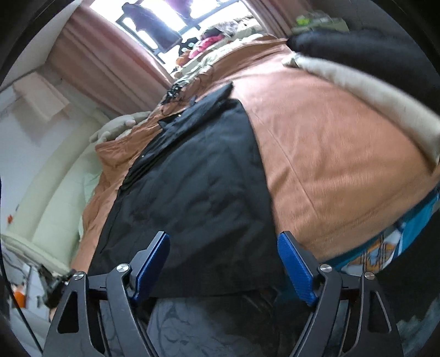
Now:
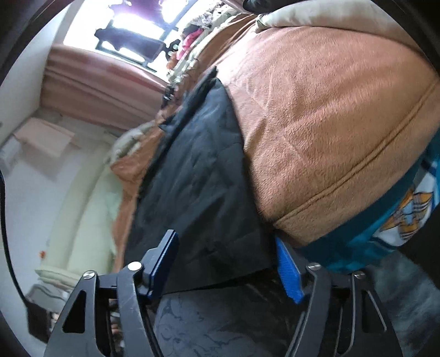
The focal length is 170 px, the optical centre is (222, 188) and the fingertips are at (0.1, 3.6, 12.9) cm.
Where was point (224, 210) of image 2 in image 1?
[247, 236]
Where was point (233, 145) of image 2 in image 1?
[259, 182]
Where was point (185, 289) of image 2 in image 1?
[193, 296]
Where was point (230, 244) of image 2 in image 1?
[251, 264]
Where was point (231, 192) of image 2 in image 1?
[255, 223]
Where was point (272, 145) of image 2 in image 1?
[293, 194]
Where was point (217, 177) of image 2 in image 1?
[241, 207]
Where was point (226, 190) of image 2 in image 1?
[252, 222]
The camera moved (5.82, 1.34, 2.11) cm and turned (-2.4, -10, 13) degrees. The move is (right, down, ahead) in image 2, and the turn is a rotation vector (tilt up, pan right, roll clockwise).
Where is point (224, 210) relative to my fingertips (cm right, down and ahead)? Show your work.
Same point in image 1: (247, 236)
Lens distortion: small
With the camera's turn undone = (247, 236) rotated by (2.4, 10, -13) degrees = (288, 220)
Shift in x = 288 − 224 = 64 px
Pixels from centre = 288 − 222 = 66 px
Depth = (focal length × move right − pixels from centre × move ahead) ÷ shift = (170 × 5.82 − 66 × 2.11) ÷ 64 = (989.4 − 139.26) ÷ 64 = 850.14 ÷ 64 = 13.3 cm
Right of the camera = (x − centre x) × depth ÷ focal length = (224 − 222) × 13.3 ÷ 170 = 0.2 cm
Down from the camera = (y − centre y) × depth ÷ focal length = (210 − 188) × 13.3 ÷ 170 = 1.7 cm
Offset = (right, down, depth) − fingertips = (0.2, 1.7, 13.3) − (0.1, 3.6, 12.9) = (0.1, -1.9, 0.4) cm
Between the fingers? maybe
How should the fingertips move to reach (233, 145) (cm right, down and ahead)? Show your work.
Same point in image 1: (259, 182)
Lens distortion: small
With the camera's turn undone = (259, 182) rotated by (2.4, 10, -13) degrees = (288, 162)
Shift in x = 288 − 233 = 55 px
Pixels from centre = 288 − 222 = 66 px
Depth = (focal length × move right − pixels from centre × move ahead) ÷ shift = (170 × 5.82 − 66 × 2.11) ÷ 55 = (989.4 − 139.26) ÷ 55 = 850.14 ÷ 55 = 15.5 cm
Right of the camera ≈ 1.0 cm
Down from the camera ≈ -4.1 cm
Offset = (right, down, depth) − fingertips = (1.0, -4.1, 15.5) − (0.1, 3.6, 12.9) = (0.9, -7.7, 2.6) cm
Between the fingers? no
